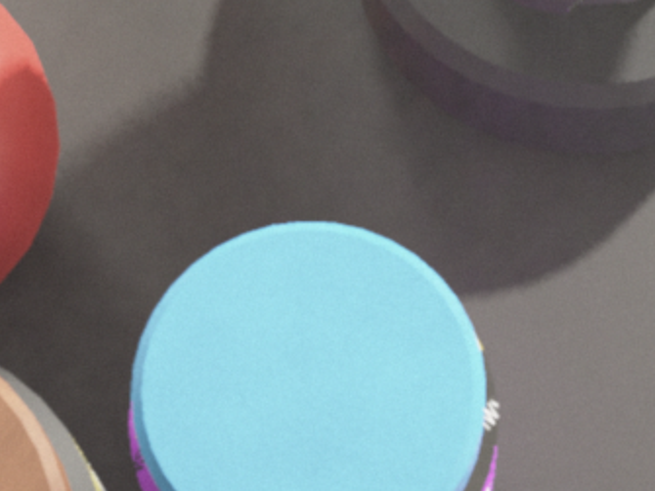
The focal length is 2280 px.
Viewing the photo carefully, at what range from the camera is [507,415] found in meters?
0.50

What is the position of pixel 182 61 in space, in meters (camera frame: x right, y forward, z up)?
(-0.034, 0.534, 0.043)

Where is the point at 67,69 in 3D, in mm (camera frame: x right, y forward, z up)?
(-61, 535, 41)

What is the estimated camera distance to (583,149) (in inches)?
20.30

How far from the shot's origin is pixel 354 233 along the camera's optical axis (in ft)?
1.27

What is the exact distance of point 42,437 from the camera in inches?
13.87

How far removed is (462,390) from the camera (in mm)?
378

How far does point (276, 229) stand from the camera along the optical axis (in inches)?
15.33

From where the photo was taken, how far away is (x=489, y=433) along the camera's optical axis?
395 mm

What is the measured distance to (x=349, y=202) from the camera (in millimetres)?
521

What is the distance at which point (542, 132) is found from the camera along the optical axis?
50.9 centimetres
